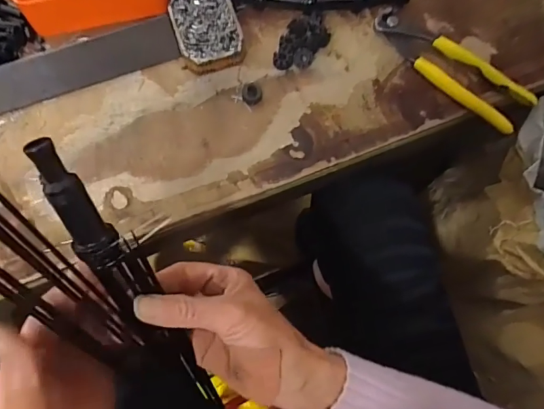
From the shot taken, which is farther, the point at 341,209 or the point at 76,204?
the point at 341,209

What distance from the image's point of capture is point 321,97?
416 millimetres

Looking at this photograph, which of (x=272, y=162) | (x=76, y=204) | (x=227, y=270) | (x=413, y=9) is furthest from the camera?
(x=413, y=9)

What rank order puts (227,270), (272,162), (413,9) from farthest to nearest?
1. (413,9)
2. (272,162)
3. (227,270)

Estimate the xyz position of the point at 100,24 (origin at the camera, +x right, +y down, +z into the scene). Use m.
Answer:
(-0.172, -0.181, 0.438)

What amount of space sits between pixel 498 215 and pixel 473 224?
0.04 meters

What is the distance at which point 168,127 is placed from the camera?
0.41 meters

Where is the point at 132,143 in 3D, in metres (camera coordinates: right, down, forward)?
(-0.131, -0.057, 0.402)

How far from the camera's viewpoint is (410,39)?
1.406 feet

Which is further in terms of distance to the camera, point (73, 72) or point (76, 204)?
point (73, 72)

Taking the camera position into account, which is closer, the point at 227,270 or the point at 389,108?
the point at 227,270

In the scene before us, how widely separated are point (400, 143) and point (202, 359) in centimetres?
25.8

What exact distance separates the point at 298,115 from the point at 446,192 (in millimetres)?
265

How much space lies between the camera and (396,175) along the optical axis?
42.9 centimetres

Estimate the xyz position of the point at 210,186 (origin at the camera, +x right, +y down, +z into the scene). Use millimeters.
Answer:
(-55, -16, 385)

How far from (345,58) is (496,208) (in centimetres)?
23.4

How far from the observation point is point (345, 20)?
443 mm

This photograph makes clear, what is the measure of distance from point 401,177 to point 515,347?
25.8cm

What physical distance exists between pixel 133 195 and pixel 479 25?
37.4cm

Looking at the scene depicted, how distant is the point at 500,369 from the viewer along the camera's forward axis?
0.53 metres

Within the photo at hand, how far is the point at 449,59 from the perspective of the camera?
0.42m

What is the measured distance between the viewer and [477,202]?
48.9cm

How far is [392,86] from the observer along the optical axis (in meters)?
0.42
